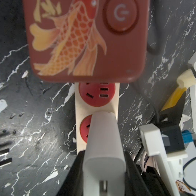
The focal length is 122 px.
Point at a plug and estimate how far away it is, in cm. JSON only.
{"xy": [104, 142], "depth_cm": 8.1}
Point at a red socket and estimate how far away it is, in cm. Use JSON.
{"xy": [84, 131], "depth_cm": 12.9}
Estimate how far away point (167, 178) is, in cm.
14.5
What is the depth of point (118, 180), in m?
0.070
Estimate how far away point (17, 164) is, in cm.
15.0
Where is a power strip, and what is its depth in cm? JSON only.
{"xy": [97, 100], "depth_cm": 12.3}
